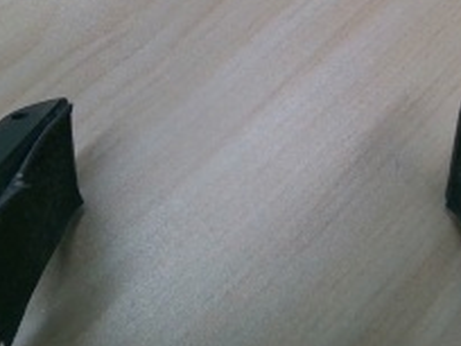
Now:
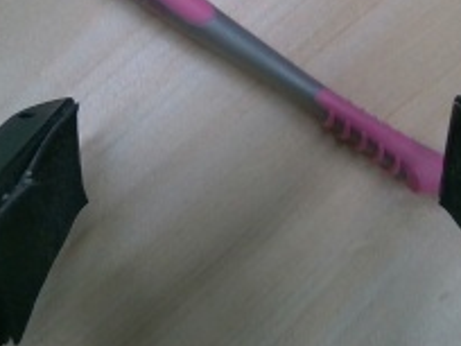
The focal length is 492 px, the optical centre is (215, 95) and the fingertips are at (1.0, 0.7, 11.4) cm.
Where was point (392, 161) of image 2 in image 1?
out of view
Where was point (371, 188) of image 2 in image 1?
out of view
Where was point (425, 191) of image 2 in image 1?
out of view
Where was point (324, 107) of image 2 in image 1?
out of view
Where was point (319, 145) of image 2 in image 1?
out of view
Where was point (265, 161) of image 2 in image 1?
[444, 16]
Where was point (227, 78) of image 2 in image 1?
out of view
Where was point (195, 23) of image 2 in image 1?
out of view
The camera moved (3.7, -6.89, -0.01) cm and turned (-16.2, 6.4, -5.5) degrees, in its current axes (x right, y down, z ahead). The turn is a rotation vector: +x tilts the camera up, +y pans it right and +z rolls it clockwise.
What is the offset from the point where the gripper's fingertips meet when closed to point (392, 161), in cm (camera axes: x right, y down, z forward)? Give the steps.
In image 1: out of view, so can't triangulate
Estimated depth ~ 12.1 cm
Right of the camera = (x - centre x) * depth / focal length = (392 - 215) * 12.1 / 492 = 4.4 cm
Down from the camera = (y - centre y) * depth / focal length = (161 - 95) * 12.1 / 492 = 1.6 cm
Offset = (right, down, depth) - fingertips = (4.4, 1.6, 12.1) - (1.0, 0.7, 11.4) = (3.4, 0.9, 0.7) cm
Is that point where the fingertips would close? maybe
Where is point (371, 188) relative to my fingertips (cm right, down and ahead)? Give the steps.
In image 1: out of view, so can't triangulate
Estimated depth ~ 12.7 cm
Right of the camera = (x - centre x) * depth / focal length = (371 - 215) * 12.7 / 492 = 4.0 cm
Down from the camera = (y - centre y) * depth / focal length = (188 - 95) * 12.7 / 492 = 2.4 cm
Offset = (right, down, depth) - fingertips = (4.0, 2.4, 12.7) - (1.0, 0.7, 11.4) = (3.0, 1.7, 1.3) cm
Is that point where the fingertips would close? no
